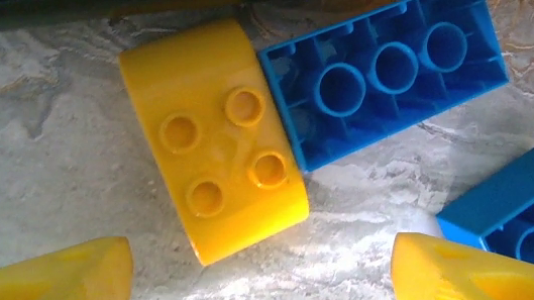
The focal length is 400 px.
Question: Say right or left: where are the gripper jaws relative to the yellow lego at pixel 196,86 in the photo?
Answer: right

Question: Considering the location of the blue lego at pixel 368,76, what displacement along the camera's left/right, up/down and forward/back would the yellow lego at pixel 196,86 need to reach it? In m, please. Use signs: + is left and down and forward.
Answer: [-0.043, -0.003, 0.007]

